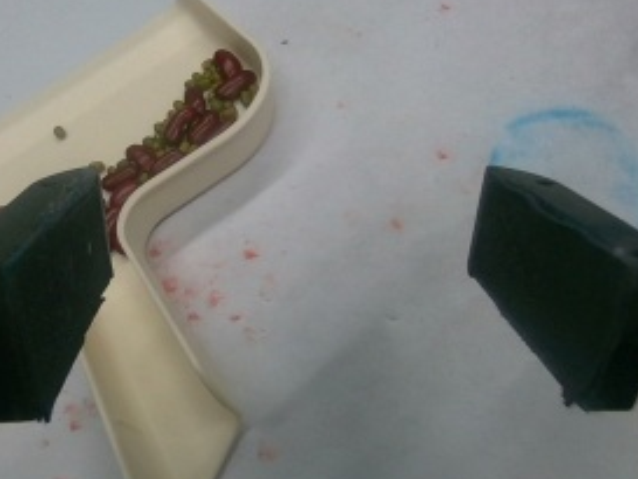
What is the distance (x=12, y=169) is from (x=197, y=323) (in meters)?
0.112

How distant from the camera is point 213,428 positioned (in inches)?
5.26

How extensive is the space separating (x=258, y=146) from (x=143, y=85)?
68 mm

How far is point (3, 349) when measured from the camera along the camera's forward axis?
0.068m

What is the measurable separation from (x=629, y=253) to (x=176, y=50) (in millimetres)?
193

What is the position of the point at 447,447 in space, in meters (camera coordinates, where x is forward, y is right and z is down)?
(0.126, 0.030, 0.050)

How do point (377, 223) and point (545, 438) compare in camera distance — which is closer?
point (545, 438)

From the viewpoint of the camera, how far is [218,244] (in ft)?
0.533

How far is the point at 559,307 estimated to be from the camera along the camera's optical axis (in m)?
0.087

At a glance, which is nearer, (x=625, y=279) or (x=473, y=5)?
(x=625, y=279)

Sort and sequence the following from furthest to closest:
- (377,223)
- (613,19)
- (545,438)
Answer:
1. (613,19)
2. (377,223)
3. (545,438)

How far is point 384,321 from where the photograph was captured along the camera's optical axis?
0.470 ft

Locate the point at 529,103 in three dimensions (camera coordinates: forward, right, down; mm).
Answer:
(173, 68, -45)

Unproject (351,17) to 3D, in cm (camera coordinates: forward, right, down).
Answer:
(20.7, 1.3, -9.0)

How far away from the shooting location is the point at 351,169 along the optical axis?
17.0cm

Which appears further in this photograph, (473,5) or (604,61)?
(473,5)

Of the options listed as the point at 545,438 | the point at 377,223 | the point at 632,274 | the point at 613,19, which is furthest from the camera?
the point at 613,19

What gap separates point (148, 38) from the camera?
8.71 inches

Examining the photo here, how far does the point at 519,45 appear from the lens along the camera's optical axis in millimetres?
186

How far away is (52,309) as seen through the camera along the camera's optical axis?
78mm

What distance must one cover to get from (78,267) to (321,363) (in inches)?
2.91

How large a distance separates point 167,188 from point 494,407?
111mm

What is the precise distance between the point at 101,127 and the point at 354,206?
11.0 centimetres
